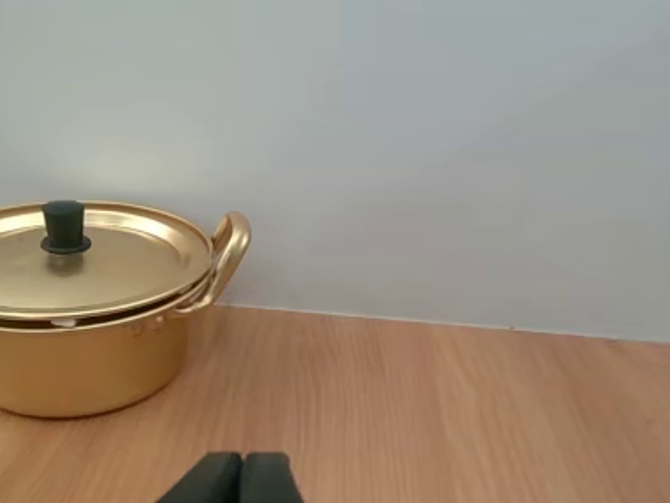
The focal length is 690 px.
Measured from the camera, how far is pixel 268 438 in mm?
368

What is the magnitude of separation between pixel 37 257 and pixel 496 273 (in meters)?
0.304

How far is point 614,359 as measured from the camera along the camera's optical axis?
47.6 cm

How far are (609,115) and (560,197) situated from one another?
0.196ft

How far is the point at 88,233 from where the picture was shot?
1.396 ft

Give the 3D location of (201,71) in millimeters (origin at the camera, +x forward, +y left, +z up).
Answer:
(447, 86, 115)

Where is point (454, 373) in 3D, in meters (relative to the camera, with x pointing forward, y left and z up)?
(0.444, -0.078, -0.080)

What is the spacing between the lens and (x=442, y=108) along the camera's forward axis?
1.473 ft

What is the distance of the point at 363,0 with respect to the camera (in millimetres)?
427

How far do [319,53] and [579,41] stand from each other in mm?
159

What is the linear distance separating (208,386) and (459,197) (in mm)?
209

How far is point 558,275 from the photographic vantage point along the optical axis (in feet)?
1.608

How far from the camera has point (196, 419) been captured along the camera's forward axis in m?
0.379

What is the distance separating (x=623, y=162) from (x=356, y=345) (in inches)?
8.41

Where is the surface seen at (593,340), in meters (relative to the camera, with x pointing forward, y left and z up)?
(0.502, -0.190, -0.066)

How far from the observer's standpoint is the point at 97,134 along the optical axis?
46.7cm

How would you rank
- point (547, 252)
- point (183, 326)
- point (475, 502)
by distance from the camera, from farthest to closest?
point (547, 252) → point (183, 326) → point (475, 502)

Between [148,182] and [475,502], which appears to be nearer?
[475,502]

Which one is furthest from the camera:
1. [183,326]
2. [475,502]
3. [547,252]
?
[547,252]

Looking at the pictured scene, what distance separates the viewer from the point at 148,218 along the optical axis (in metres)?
0.443

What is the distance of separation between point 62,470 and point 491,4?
0.358 metres

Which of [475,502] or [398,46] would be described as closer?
[475,502]

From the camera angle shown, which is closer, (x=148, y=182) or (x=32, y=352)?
(x=32, y=352)
